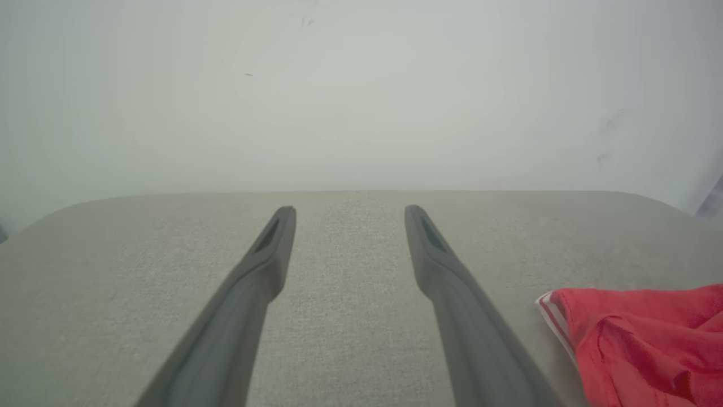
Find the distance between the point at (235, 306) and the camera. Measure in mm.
Roughly 66mm.
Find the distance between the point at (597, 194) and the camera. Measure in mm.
Roughly 505mm.
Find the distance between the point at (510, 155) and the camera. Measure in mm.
Roughly 656mm.
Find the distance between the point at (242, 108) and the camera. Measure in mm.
Roughly 532mm.
